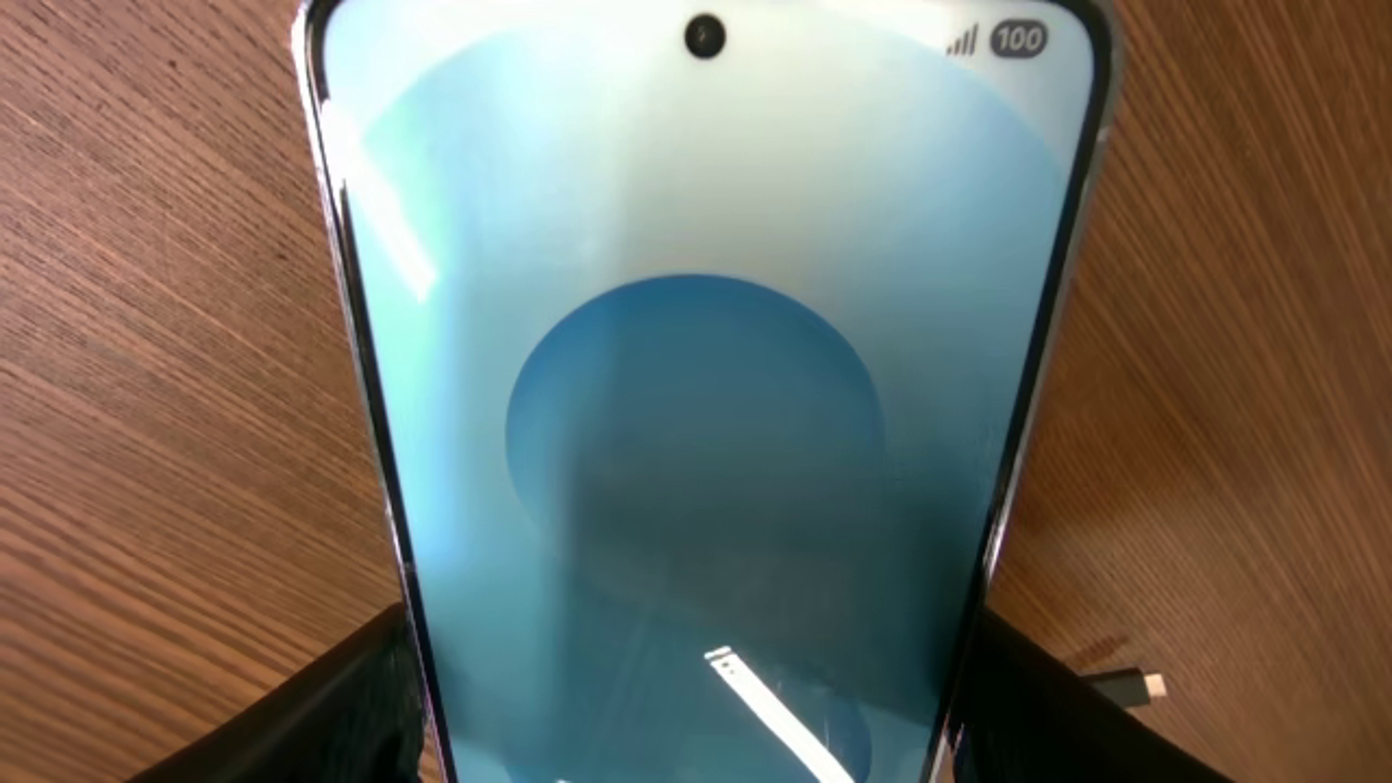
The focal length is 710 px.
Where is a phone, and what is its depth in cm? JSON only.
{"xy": [703, 214], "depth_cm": 6.6}
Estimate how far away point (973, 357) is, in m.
0.071
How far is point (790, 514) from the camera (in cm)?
7.9
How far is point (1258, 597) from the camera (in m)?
0.253
